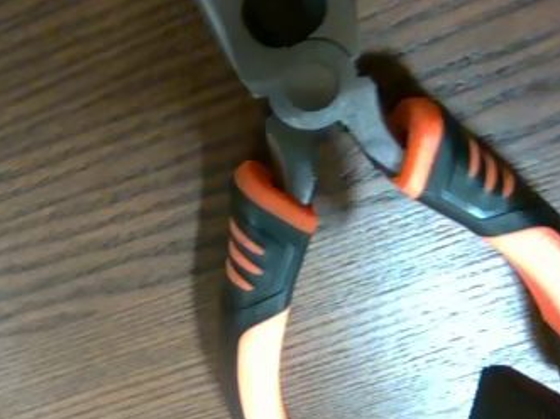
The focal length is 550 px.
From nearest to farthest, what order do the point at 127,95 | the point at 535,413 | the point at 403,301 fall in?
the point at 535,413 < the point at 127,95 < the point at 403,301

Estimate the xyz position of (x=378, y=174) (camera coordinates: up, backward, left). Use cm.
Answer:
(0.8, -12.2, -2.1)

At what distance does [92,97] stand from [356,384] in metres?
0.10

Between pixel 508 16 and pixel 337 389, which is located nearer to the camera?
pixel 508 16

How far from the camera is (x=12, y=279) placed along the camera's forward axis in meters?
0.12

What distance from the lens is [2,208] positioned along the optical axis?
114 millimetres

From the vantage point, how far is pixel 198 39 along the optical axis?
4.14 inches

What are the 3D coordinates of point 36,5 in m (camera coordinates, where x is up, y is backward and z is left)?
(0.039, -0.098, 0.046)

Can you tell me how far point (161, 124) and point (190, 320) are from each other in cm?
4.9

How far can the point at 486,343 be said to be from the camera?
14.5 centimetres

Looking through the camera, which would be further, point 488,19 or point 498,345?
point 498,345

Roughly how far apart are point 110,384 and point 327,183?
0.07 metres

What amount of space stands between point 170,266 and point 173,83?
42 millimetres

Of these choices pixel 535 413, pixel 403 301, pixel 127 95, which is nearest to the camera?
pixel 535 413

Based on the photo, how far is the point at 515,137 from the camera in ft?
0.40

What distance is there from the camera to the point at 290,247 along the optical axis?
108 mm

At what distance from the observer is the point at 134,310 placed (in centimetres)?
12.9

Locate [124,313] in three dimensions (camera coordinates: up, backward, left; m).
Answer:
(-0.025, -0.129, 0.038)

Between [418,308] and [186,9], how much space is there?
8.8 cm

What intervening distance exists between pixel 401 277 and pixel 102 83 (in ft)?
0.27

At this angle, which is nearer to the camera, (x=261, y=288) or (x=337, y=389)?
(x=261, y=288)

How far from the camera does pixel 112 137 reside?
0.11 metres

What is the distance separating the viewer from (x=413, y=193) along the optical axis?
107 millimetres
